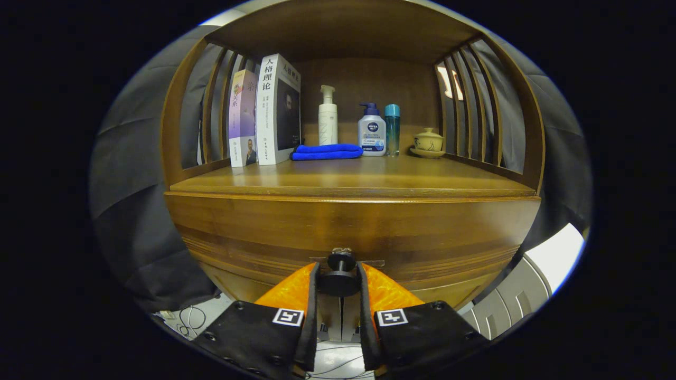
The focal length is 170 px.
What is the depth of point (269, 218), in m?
0.152
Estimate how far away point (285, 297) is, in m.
0.083
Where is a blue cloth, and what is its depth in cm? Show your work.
Position in the image: (336, 151)
Endpoints: (291, 153), (362, 150)
Size in the image = √((362 − 291)² + (153 − 150)²) = 71 px
Physical size ≈ 13.6 cm
Depth = focal length × physical size ÷ size in the image = 170 × 13.6 ÷ 71 = 32.6 cm
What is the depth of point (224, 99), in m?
0.245
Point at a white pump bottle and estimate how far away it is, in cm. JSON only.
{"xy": [327, 108], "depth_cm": 34.3}
